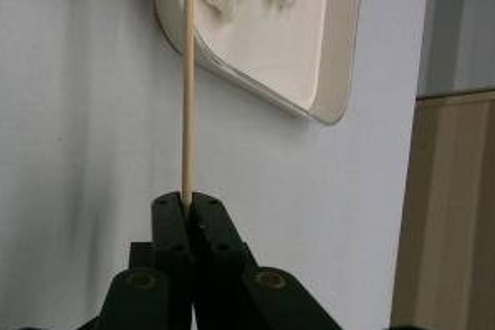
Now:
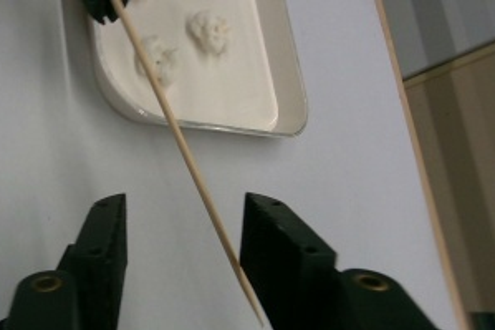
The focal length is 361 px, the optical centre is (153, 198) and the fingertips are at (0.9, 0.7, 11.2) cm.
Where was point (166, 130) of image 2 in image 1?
[209, 75]
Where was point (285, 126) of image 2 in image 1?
[322, 112]
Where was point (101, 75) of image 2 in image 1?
out of view
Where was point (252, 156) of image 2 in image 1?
[279, 134]
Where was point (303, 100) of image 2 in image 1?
[347, 90]
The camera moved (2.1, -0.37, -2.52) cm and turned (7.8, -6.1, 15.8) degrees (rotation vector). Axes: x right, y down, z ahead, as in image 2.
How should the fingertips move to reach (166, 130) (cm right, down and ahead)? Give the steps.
In image 1: (209, 75)
Lens distortion: small
Corrected for the turn = (209, 75) rotated by (-7.8, 6.1, -15.8) degrees = (217, 110)
Parallax in x = 217 − 166 = 51 px
Pixels from centre = 217 − 153 = 64 px
Depth = (focal length × move right − pixels from centre × move ahead) ÷ parallax = (361 × 2.1 − 64 × (-2.52)) ÷ 51 = (758.1 − (-161.28)) ÷ 51 = 919.38 ÷ 51 = 18.0 cm
Right of the camera = (x − centre x) × depth ÷ focal length = (166 − 153) × 18.0 ÷ 361 = 0.6 cm
Down from the camera = (y − centre y) × depth ÷ focal length = (130 − 198) × 18.0 ÷ 361 = -3.4 cm
From the fingertips = (right, down, depth) − fingertips = (0.6, -3.4, 18.0) − (0.9, 0.7, 11.2) = (-0.3, -4.1, 6.8) cm
Would closing now pinch that exact spot? no
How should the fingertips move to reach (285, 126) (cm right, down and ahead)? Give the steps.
In image 1: (322, 112)
Lens distortion: small
Corrected for the turn = (322, 112) rotated by (-7.8, 6.1, -15.8) degrees = (340, 110)
Parallax in x = 340 − 285 = 55 px
Pixels from centre = 340 − 153 = 187 px
Depth = (focal length × move right − pixels from centre × move ahead) ÷ parallax = (361 × 2.1 − 187 × (-2.52)) ÷ 55 = (758.1 − (-471.24)) ÷ 55 = 1229.34 ÷ 55 = 22.4 cm
Right of the camera = (x − centre x) × depth ÷ focal length = (285 − 153) × 22.4 ÷ 361 = 8.2 cm
Down from the camera = (y − centre y) × depth ÷ focal length = (126 − 198) × 22.4 ÷ 361 = -4.5 cm
From the fingertips = (right, down, depth) − fingertips = (8.2, -4.5, 22.4) − (0.9, 0.7, 11.2) = (7.3, -5.2, 11.2) cm
Would closing now pinch that exact spot? no
